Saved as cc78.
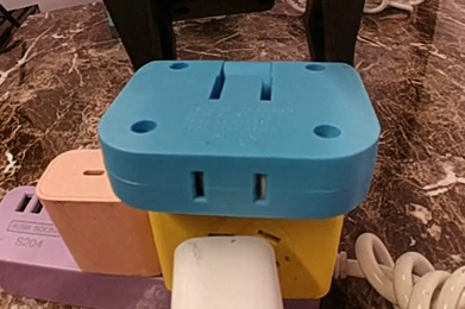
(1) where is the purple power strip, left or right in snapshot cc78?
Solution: left
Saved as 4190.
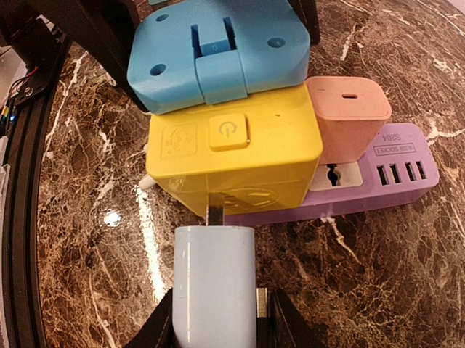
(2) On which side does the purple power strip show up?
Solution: right
